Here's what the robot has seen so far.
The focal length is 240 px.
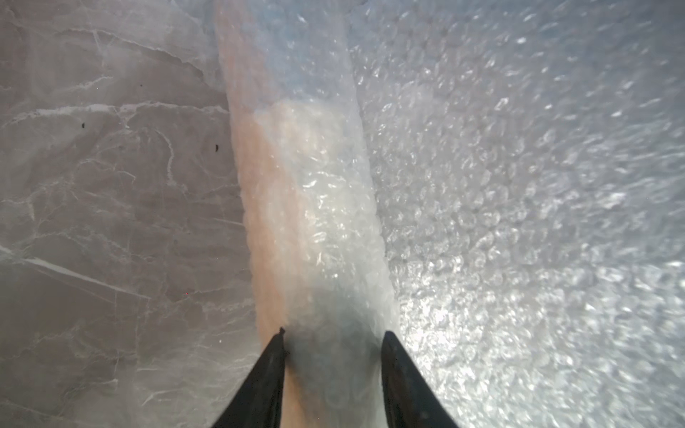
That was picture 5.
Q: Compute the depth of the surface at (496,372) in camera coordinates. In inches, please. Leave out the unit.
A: 5.2
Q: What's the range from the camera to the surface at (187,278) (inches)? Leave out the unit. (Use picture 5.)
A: 6.8
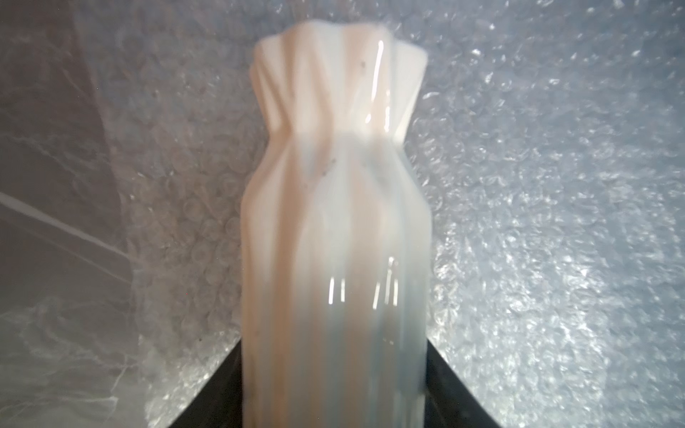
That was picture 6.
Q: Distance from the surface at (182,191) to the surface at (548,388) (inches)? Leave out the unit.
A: 7.8
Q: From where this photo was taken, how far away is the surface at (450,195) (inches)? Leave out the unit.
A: 4.4
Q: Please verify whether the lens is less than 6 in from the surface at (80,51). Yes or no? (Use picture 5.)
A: No
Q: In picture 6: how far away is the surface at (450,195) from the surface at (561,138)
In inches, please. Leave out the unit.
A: 2.2
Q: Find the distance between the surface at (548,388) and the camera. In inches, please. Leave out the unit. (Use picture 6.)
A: 4.7
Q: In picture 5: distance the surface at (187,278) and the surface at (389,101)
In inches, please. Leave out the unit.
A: 7.0
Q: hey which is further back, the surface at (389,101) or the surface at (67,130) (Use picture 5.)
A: surface at (67,130)
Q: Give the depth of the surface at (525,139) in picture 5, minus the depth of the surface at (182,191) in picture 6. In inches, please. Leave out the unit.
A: 0.8
